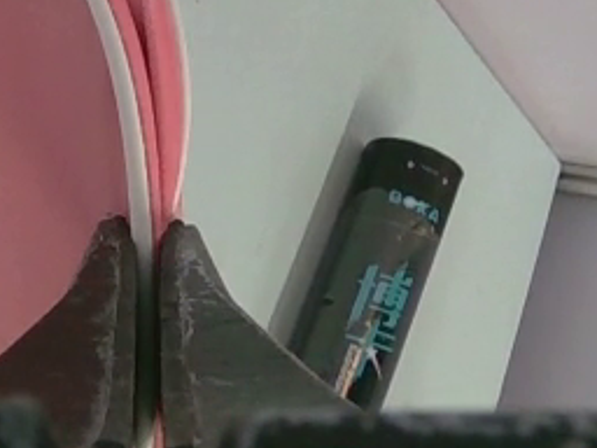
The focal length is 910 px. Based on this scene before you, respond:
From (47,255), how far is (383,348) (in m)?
0.453

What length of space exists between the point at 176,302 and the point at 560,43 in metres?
0.678

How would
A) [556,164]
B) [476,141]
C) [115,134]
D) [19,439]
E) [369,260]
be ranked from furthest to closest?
[556,164] > [476,141] > [369,260] > [115,134] > [19,439]

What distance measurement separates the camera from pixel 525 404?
99.9cm

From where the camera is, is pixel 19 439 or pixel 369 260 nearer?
pixel 19 439

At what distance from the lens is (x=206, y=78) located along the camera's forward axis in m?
0.488

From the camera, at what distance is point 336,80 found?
597 millimetres

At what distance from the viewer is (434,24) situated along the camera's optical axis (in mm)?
696

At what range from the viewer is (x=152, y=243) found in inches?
5.16

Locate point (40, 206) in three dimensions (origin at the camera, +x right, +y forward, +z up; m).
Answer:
(-0.040, 0.139, 0.003)

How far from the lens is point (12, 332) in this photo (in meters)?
0.148

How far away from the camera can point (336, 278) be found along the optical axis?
58.3 cm

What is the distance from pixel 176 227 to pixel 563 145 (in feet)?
2.854

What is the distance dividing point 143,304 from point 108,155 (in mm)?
25

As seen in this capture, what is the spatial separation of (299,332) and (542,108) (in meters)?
0.405

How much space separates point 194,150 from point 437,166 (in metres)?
0.182

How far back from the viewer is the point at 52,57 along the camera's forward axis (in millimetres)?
132

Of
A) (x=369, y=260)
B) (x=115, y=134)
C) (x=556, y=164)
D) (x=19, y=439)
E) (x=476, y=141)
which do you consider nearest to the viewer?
(x=19, y=439)

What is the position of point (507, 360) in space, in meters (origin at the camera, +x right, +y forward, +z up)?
(0.200, 0.947, -0.131)

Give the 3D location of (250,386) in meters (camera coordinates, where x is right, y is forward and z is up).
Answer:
(-0.005, 0.085, -0.015)

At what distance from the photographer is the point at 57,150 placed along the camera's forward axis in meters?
0.135

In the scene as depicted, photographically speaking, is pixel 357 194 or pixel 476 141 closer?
pixel 357 194

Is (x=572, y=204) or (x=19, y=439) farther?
(x=572, y=204)
